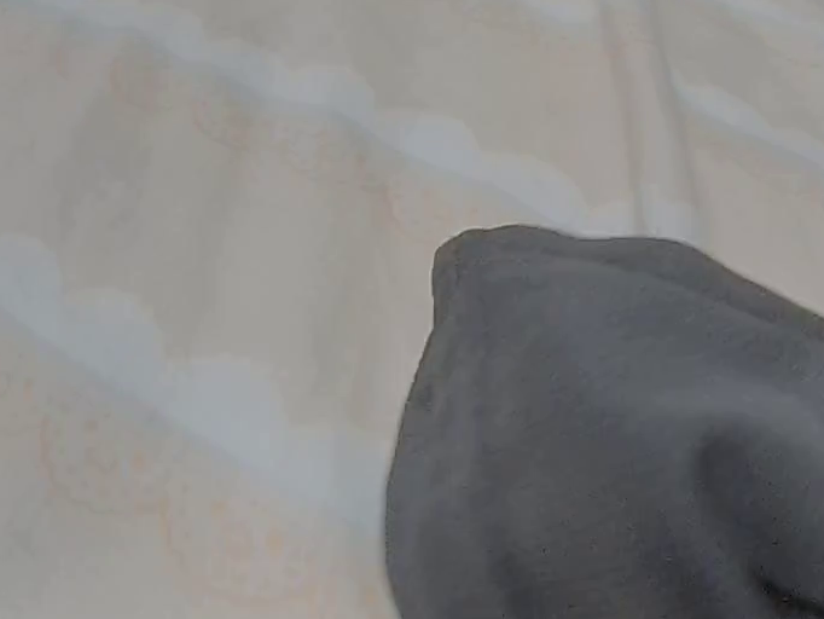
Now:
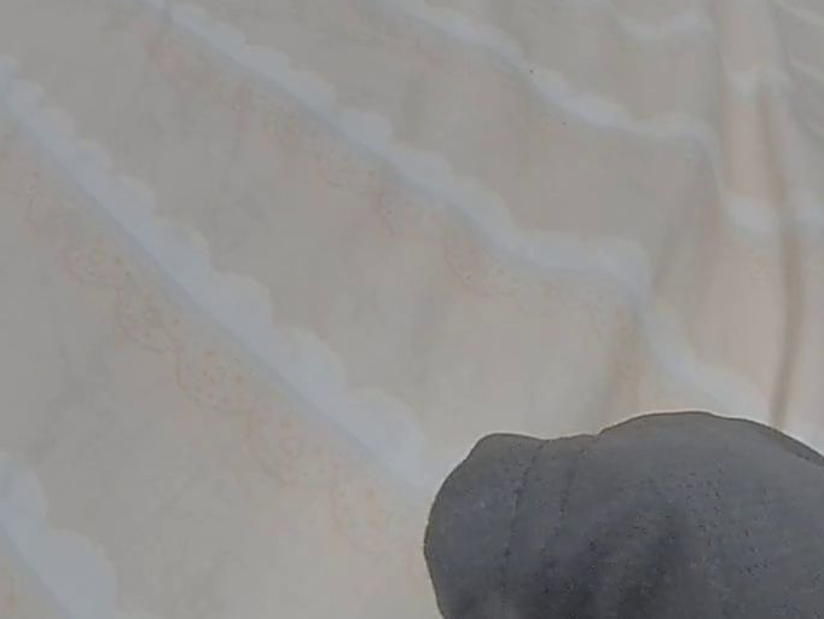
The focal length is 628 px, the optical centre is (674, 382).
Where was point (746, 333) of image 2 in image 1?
[509, 99]
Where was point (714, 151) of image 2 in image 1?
out of view
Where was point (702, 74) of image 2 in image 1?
out of view
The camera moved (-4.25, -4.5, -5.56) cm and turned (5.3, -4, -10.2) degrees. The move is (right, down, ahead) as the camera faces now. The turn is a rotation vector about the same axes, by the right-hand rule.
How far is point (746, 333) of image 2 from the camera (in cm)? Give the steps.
Match in image 1: (509, 99)
Lens distortion: too large to triangulate
Depth by eye ≈ 20.9 cm
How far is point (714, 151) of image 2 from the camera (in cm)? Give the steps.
Match in image 1: out of view, so can't triangulate
Depth by eye ≈ 25.3 cm
